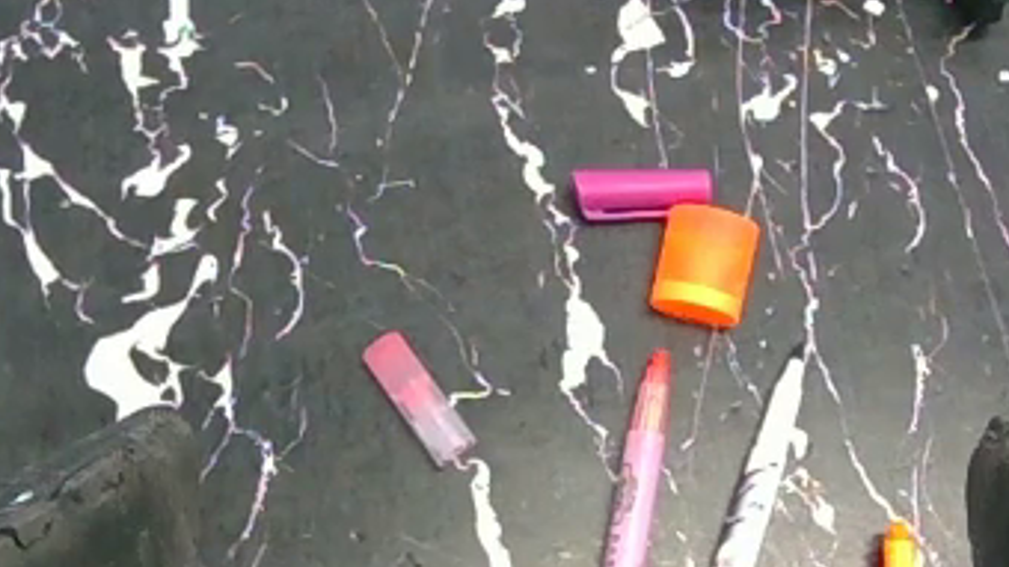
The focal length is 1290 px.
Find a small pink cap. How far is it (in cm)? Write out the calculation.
Location: (390, 357)
Opposite edges: (378, 342), (461, 458)
Span in the image = sqrt((461 - 378)**2 + (458 - 342)**2) = 143 px
True span ~ 4.0 cm
Distance from the camera = focal length * true span / span in the image = 1290 * 4.0 / 143 = 36.1 cm
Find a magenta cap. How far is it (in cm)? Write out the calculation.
Location: (627, 194)
Opposite edges: (577, 195), (710, 195)
Span in the image = 710 - 577 = 133 px
True span ~ 4.0 cm
Distance from the camera = focal length * true span / span in the image = 1290 * 4.0 / 133 = 38.8 cm
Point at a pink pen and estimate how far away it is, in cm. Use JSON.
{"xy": [645, 446], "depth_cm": 35.2}
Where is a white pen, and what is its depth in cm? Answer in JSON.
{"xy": [758, 491], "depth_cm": 35.2}
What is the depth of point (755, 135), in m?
0.41
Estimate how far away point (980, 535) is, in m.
0.14
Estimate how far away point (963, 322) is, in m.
0.39
